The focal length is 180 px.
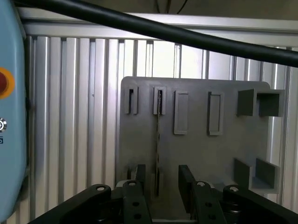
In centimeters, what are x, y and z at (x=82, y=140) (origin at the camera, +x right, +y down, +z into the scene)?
(-9.4, 3.7, 25.7)

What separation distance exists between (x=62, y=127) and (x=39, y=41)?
0.124 meters

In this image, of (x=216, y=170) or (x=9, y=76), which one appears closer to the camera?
(x=9, y=76)

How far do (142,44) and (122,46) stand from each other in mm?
28

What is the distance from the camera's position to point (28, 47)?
25.1 centimetres

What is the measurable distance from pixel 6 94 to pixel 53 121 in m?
0.064

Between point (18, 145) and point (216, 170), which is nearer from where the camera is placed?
point (18, 145)

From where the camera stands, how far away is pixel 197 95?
250mm

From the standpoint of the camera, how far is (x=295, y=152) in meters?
0.265

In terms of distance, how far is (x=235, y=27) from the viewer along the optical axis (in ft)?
0.835

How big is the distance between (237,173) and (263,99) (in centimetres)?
10.6

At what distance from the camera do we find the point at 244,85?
9.95 inches

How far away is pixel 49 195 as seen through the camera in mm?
258

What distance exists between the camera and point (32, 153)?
0.839ft

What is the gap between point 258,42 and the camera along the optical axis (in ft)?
0.847

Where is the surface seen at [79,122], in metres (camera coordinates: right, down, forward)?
(-0.097, 0.012, 0.257)

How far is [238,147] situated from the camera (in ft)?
0.832

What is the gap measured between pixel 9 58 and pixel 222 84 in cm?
26.7

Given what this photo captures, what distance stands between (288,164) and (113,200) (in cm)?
28.2

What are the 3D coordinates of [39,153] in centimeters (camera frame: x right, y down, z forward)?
(-15.5, 5.6, 25.6)

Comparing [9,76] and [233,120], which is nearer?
[9,76]
